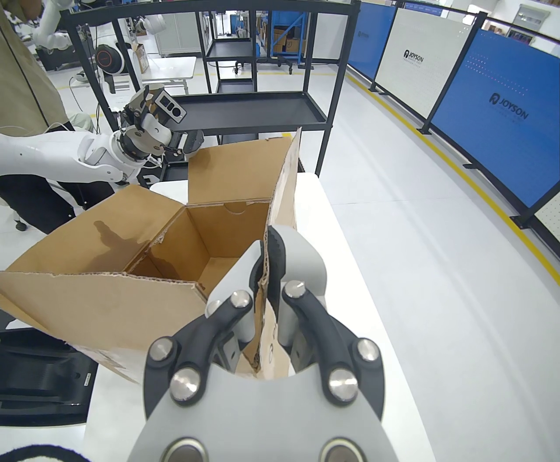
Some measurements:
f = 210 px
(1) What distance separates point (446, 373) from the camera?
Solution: 933 millimeters
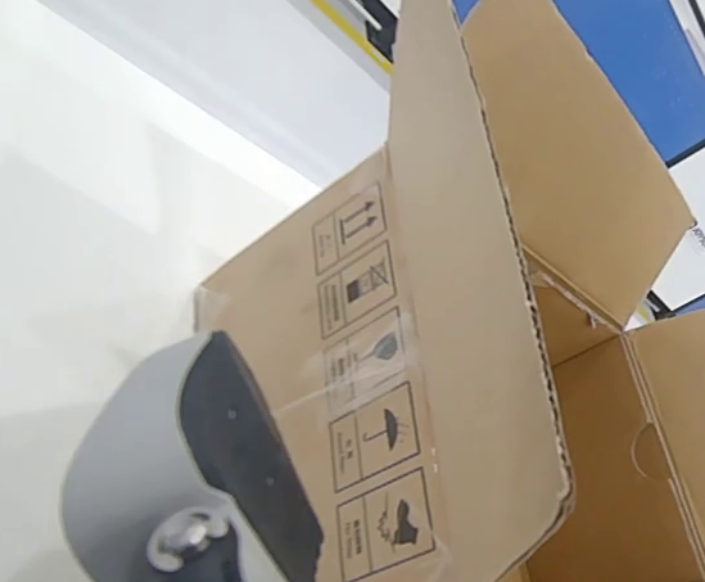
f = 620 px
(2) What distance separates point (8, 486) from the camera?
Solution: 298 millimeters
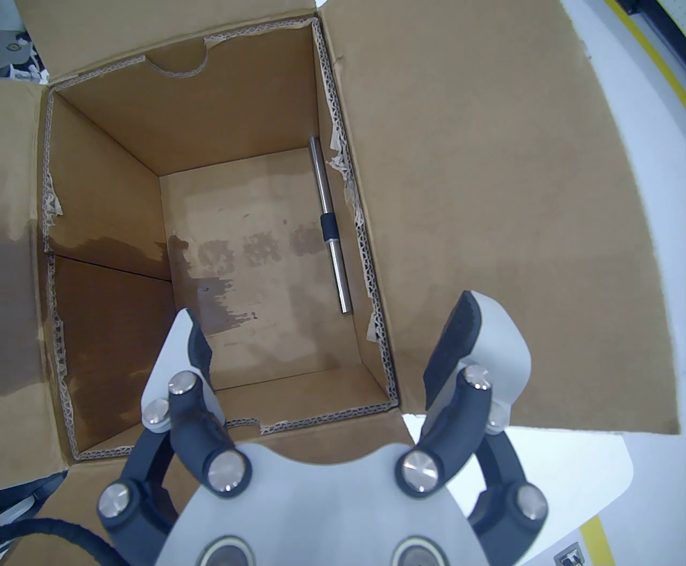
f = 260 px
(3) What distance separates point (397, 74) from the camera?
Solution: 165 millimeters
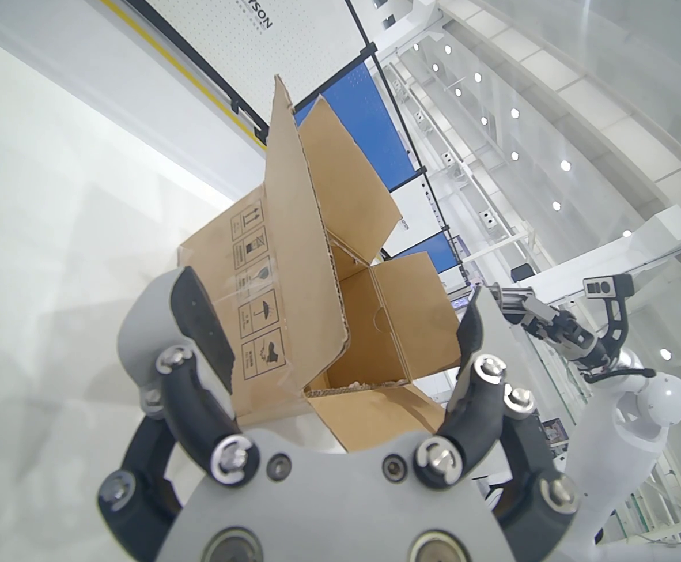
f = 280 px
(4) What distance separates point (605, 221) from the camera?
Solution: 4621 millimeters
